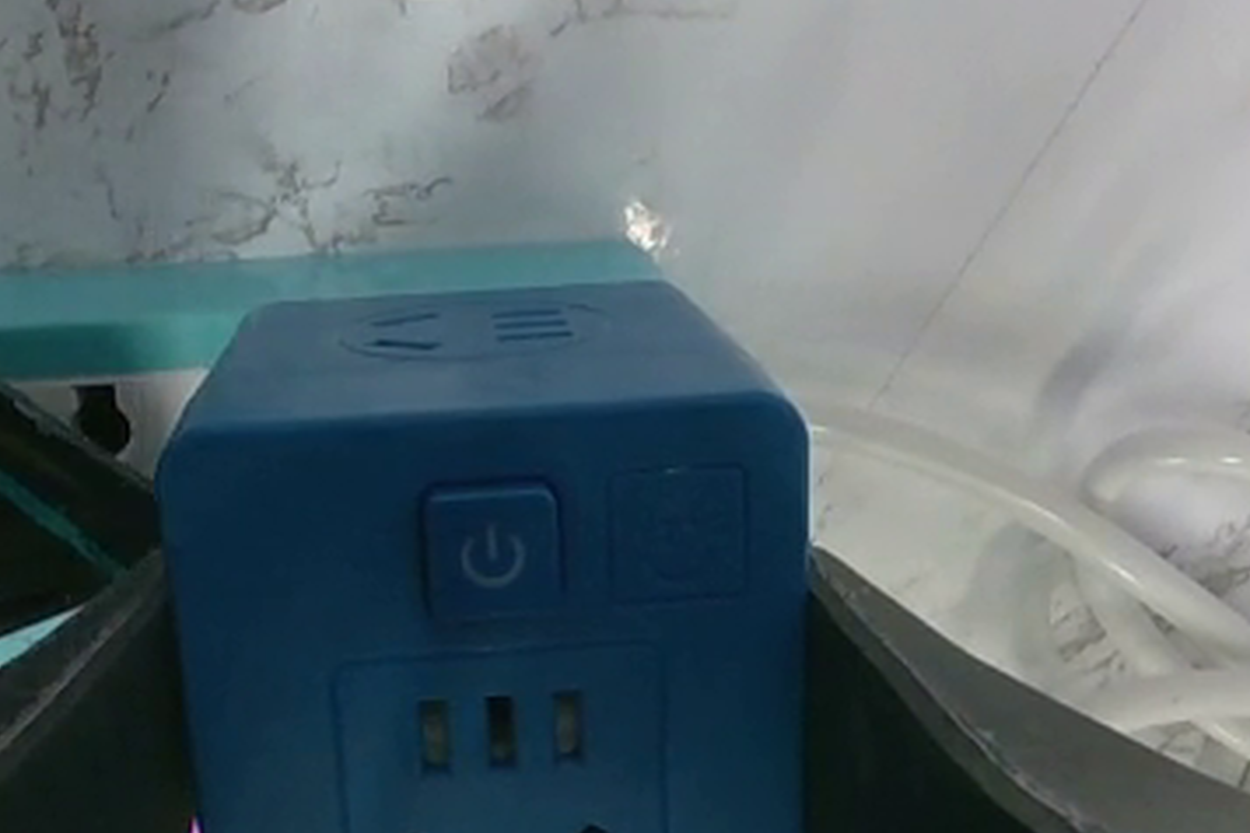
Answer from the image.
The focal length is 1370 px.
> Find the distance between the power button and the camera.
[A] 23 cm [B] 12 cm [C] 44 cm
B
